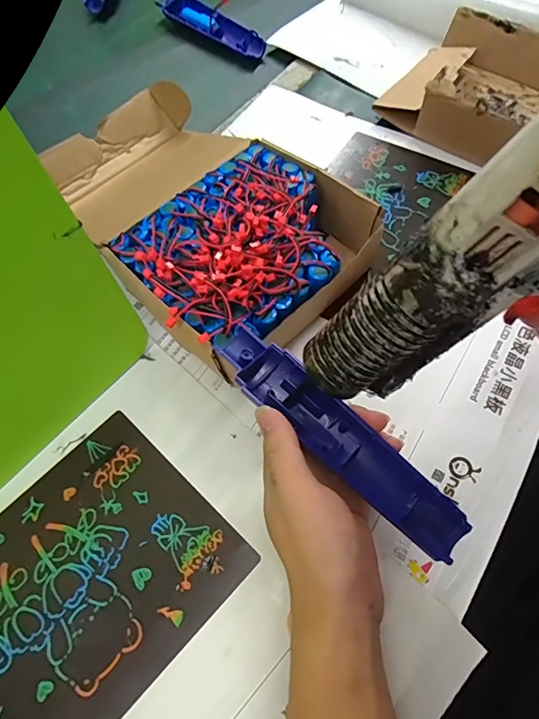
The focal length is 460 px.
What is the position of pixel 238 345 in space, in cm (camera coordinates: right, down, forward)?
(-1.9, -0.8, 28.3)

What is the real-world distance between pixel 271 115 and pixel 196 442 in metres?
0.356

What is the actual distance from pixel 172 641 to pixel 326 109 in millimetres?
485

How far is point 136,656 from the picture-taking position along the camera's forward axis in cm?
26.4

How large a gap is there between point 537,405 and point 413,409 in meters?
0.084

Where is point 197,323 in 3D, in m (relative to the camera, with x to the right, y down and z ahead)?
(-0.047, -0.024, 0.306)

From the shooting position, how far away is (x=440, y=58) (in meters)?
0.481

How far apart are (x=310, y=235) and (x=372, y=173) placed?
0.160 m

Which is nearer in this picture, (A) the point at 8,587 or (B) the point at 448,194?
(A) the point at 8,587

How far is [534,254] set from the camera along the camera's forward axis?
170 millimetres

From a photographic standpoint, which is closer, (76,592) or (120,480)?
(76,592)

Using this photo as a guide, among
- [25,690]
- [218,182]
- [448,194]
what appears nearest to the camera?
[25,690]

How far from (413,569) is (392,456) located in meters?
0.074

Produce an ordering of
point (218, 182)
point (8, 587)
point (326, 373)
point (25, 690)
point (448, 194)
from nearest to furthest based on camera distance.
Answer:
point (326, 373), point (25, 690), point (8, 587), point (218, 182), point (448, 194)

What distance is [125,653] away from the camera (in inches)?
10.42

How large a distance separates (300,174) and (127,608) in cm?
32.8

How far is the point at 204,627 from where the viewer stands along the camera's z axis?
0.872ft

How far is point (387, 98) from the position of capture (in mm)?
463

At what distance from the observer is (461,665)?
26.0 centimetres

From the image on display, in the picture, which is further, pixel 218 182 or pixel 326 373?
pixel 218 182

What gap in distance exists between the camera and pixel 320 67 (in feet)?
1.678

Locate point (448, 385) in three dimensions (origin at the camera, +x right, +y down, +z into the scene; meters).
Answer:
(0.127, 0.018, 0.328)

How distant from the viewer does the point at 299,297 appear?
31.9 centimetres
